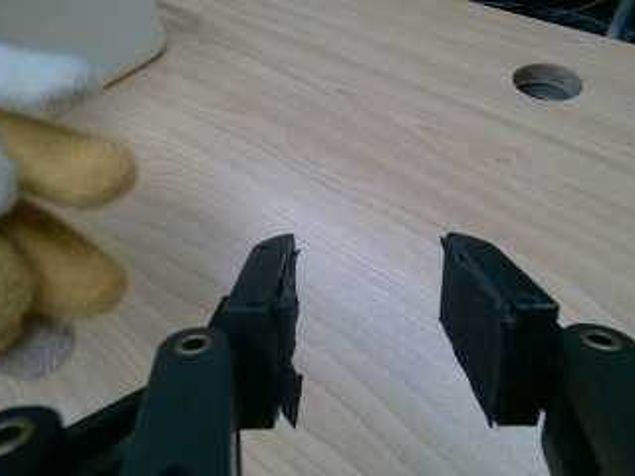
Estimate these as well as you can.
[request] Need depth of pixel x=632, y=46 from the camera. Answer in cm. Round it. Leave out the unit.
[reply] 34
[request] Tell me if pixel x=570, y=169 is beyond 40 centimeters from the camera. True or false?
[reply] False
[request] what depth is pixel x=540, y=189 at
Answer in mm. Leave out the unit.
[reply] 255
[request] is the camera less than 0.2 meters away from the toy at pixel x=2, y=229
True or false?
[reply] True
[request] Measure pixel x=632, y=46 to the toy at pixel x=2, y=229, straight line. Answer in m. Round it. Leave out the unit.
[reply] 0.43
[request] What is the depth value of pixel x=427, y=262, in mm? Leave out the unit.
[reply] 230
